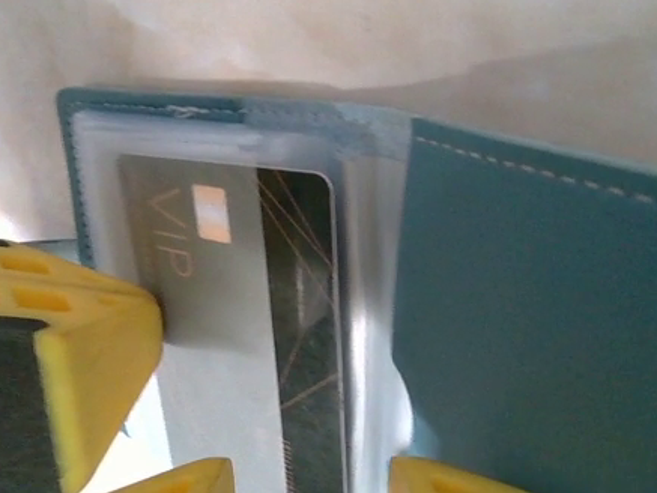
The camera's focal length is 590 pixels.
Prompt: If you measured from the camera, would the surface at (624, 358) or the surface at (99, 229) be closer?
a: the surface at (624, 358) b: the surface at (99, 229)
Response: a: the surface at (624, 358)

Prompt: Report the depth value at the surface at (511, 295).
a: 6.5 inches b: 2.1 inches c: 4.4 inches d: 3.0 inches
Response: d: 3.0 inches

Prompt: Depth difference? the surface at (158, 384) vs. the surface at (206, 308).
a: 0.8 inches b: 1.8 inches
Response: a: 0.8 inches

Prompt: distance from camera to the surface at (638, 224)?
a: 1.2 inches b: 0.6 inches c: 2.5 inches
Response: c: 2.5 inches

